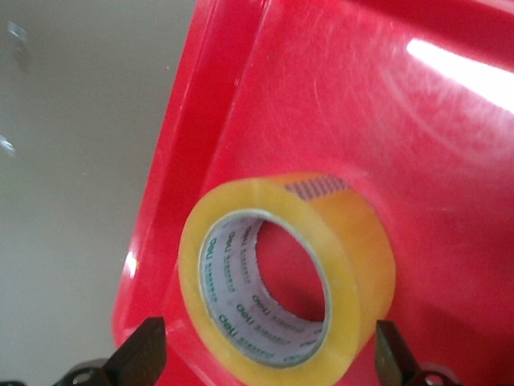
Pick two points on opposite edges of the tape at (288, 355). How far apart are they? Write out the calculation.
True size ≈ 12.1 cm
Edges: (183, 298), (394, 274)
Size in the image = √((394 − 183)² + (298 − 274)²) = 212 px
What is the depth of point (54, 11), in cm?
32.0
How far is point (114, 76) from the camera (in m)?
0.289
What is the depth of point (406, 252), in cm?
18.4
